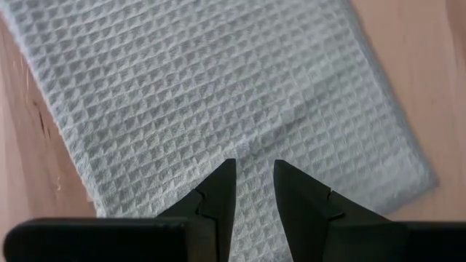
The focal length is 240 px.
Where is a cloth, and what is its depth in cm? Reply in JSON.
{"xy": [186, 83], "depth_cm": 14.0}
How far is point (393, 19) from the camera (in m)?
0.146
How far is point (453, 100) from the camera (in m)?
0.144
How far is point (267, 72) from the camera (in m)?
0.143
